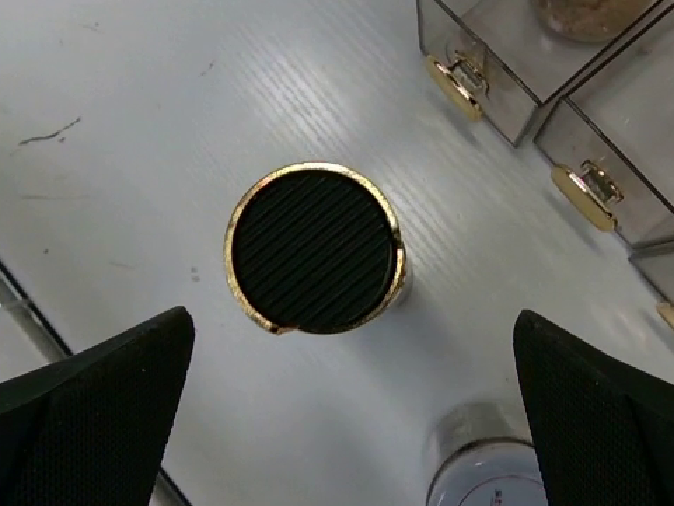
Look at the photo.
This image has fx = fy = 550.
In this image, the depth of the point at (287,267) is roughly 5 in.
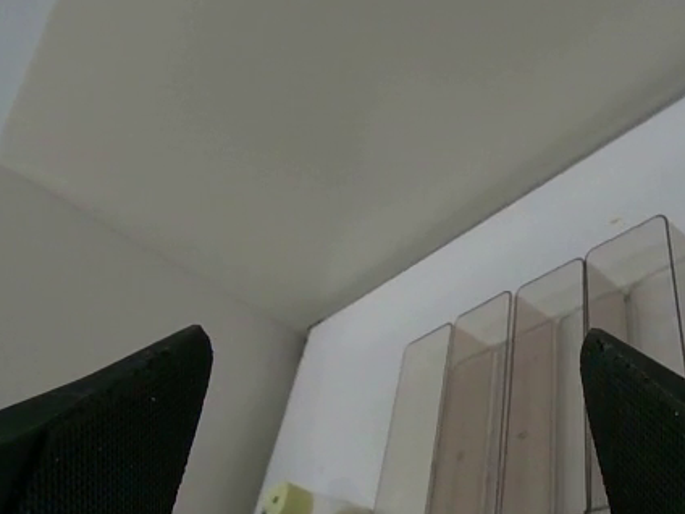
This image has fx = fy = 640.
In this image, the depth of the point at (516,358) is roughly 24 in.
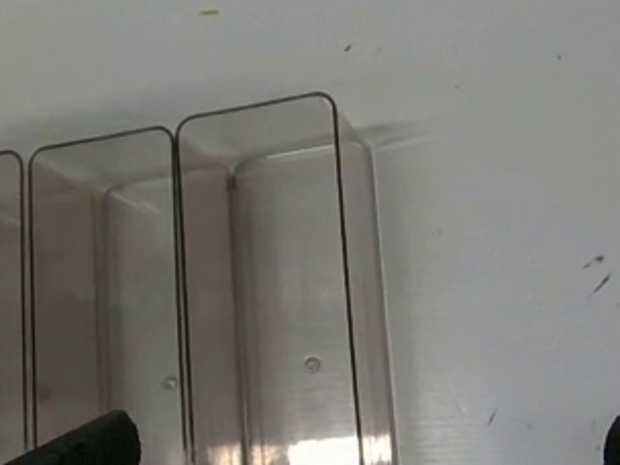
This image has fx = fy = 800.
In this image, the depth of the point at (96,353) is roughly 17 in.
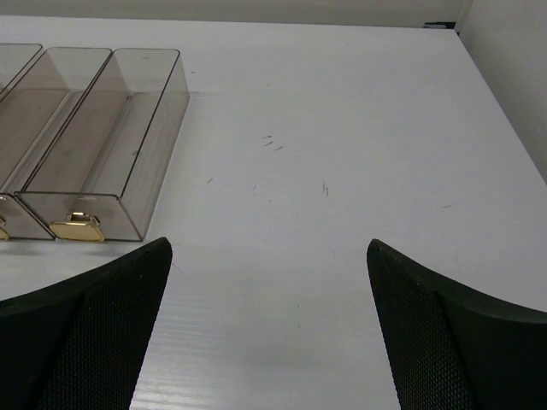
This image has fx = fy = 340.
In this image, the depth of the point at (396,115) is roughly 16 in.
